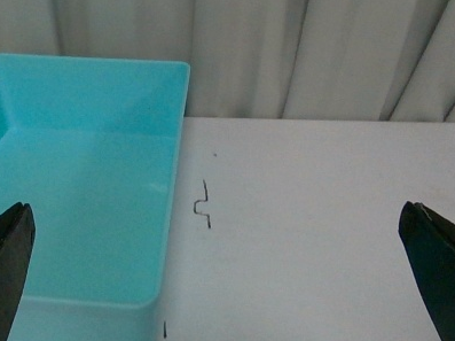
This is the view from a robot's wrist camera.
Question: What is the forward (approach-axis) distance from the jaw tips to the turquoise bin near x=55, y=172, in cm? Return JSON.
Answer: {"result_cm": 32.6}

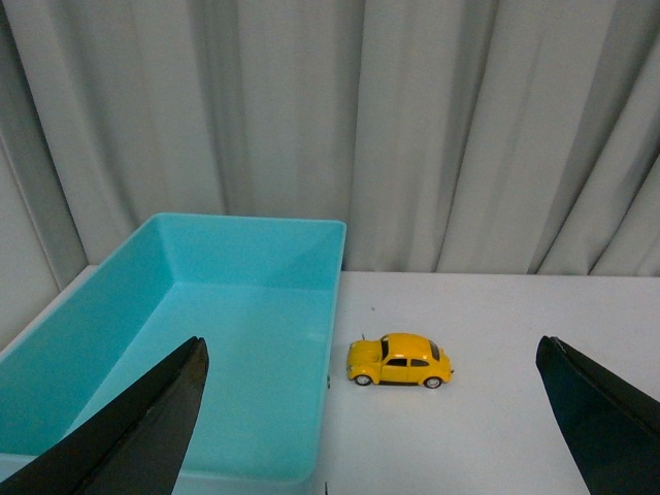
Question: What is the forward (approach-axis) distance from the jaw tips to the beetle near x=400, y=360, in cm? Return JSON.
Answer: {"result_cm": 21.6}

